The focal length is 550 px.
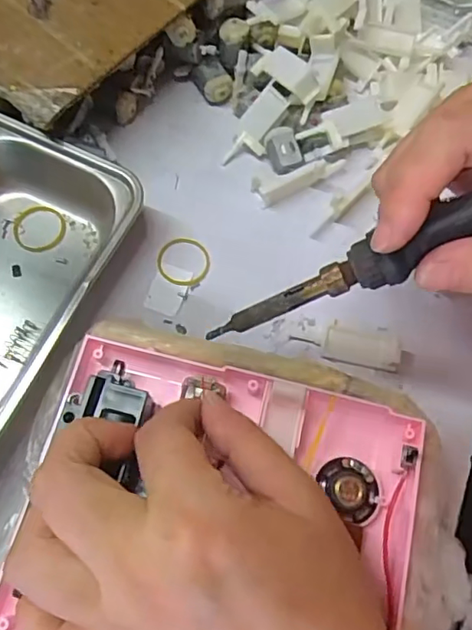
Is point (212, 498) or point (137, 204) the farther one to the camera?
point (137, 204)

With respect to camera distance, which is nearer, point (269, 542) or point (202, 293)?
point (269, 542)

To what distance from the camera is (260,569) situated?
0.168 m

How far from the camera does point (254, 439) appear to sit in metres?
0.215

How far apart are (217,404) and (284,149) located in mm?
174

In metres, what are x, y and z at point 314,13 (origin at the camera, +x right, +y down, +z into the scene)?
(0.048, -0.184, 0.335)

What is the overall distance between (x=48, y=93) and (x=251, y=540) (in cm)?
24.3

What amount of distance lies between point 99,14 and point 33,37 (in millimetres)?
39

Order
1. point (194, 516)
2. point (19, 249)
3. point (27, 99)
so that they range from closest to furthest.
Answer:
point (194, 516), point (27, 99), point (19, 249)

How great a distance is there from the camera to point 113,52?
29.9 centimetres

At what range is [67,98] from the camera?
0.289 metres

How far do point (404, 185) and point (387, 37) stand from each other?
8.67 inches

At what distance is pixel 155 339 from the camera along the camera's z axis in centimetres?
26.7

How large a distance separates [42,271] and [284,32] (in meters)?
0.211

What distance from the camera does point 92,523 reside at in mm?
176

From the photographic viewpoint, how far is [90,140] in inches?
12.89

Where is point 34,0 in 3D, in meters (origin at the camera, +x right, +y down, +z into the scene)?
(-0.112, -0.175, 0.300)

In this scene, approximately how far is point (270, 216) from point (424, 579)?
205 mm

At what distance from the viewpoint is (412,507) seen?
9.59 inches

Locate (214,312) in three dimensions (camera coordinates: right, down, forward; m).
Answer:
(-0.012, -0.002, 0.313)

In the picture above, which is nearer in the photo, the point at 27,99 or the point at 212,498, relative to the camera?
the point at 212,498

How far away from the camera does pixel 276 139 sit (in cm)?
33.3

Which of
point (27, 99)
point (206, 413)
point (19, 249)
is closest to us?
point (206, 413)
